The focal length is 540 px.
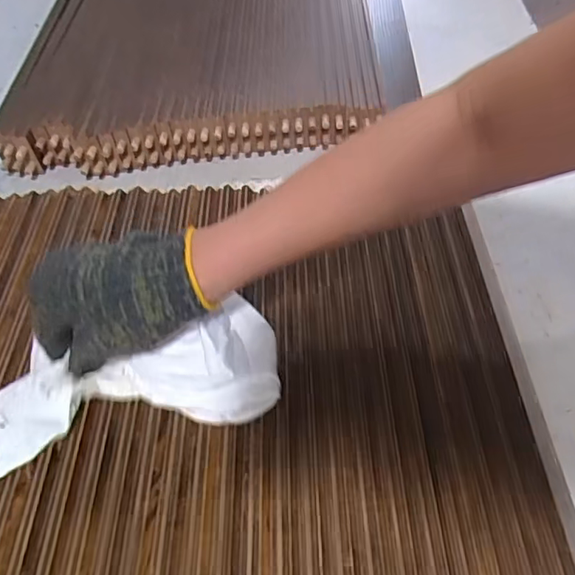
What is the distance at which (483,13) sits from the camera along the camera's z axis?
896 millimetres

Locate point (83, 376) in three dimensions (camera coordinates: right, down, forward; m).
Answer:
(-0.144, 0.063, 0.390)

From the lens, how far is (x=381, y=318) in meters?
0.412

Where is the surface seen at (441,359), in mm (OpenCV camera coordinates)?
(114, 53, 396)

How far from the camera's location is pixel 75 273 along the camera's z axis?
0.350 metres

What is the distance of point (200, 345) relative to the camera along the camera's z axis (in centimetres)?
37.9

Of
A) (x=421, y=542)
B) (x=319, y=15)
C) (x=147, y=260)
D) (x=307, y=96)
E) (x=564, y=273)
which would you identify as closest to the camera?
(x=421, y=542)

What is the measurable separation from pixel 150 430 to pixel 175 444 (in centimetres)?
2.1

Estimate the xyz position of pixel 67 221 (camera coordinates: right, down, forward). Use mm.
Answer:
(-207, -62, 522)

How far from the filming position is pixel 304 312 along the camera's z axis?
0.417 metres

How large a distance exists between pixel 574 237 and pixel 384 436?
1.004 feet

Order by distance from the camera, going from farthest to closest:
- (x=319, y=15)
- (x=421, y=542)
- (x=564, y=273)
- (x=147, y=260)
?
1. (x=319, y=15)
2. (x=564, y=273)
3. (x=147, y=260)
4. (x=421, y=542)

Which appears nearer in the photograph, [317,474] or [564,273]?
[317,474]

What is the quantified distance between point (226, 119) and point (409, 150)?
0.339m

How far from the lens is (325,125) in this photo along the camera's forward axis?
1.999 feet

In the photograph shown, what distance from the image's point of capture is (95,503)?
350mm

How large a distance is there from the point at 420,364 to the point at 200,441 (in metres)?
0.166

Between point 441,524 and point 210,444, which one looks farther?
point 210,444

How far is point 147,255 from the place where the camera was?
0.352 m

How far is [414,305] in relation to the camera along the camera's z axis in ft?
1.366

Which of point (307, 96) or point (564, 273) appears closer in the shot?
point (564, 273)

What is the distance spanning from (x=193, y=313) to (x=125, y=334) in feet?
0.147

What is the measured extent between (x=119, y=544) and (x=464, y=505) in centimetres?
21.2
